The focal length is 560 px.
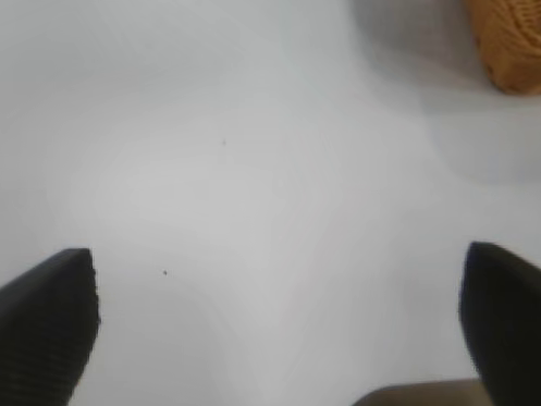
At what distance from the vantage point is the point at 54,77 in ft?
1.363

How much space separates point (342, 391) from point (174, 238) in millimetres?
145

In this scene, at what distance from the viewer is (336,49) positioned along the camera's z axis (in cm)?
43.2

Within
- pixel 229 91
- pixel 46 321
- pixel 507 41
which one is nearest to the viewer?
pixel 46 321

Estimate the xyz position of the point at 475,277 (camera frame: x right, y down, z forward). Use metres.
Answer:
(0.042, 0.015, 0.117)

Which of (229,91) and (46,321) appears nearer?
(46,321)

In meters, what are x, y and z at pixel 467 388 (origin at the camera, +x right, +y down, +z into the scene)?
(0.124, 0.116, 0.361)

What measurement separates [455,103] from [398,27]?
0.253 feet

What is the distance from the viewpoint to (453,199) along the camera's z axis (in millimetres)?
397

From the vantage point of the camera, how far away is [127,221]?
385 millimetres

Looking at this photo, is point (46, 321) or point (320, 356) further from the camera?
point (320, 356)

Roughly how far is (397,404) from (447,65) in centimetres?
24.9

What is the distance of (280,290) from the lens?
0.375 m

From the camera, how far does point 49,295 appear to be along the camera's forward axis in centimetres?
10.3

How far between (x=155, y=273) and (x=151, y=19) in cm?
19.9

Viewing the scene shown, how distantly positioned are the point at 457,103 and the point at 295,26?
13.9cm

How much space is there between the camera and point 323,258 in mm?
381

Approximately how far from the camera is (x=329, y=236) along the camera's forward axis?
38.6 centimetres

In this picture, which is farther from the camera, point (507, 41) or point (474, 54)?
point (474, 54)

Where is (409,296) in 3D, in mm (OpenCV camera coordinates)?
(92, 62, 376)

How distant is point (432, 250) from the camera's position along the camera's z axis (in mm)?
385

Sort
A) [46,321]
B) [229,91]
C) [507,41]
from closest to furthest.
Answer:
[46,321]
[507,41]
[229,91]
